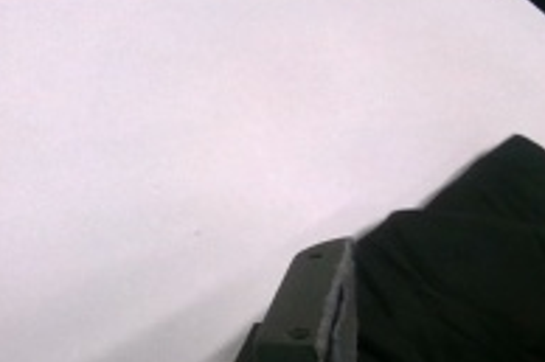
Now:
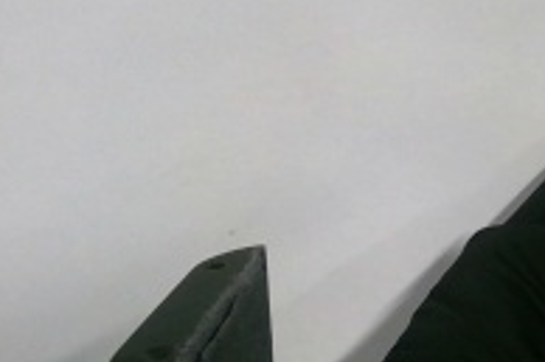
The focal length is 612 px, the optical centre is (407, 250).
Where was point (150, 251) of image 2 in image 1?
[125, 245]
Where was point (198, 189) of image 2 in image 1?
[171, 193]
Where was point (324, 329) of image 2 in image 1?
hidden
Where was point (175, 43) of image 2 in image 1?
[154, 60]
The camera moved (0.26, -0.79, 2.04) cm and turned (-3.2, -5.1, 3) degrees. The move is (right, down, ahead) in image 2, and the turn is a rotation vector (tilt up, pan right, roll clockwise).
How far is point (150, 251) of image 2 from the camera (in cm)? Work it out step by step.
Same point in image 1: (125, 245)
Lens distortion: small
Corrected for the turn = (125, 245) rotated by (3.2, 5.1, -3) degrees = (188, 224)
Shift in x = 188 − 150 = 38 px
Pixels from centre = 188 − 407 = -219 px
Depth = (focal length × move right − pixels from centre × move ahead) ÷ shift = (612 × 0.26 − (-219) × 2.04) ÷ 38 = (159.12 − (-446.76)) ÷ 38 = 605.88 ÷ 38 = 15.9 cm
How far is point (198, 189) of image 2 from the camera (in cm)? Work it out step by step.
Same point in image 1: (171, 193)
Lens distortion: small
Corrected for the turn = (171, 193) rotated by (3.2, 5.1, -3) degrees = (227, 171)
Shift in x = 227 − 198 = 29 px
Pixels from centre = 227 − 407 = -180 px
Depth = (focal length × move right − pixels from centre × move ahead) ÷ shift = (612 × 0.26 − (-180) × 2.04) ÷ 29 = (159.12 − (-367.2)) ÷ 29 = 526.32 ÷ 29 = 18.1 cm
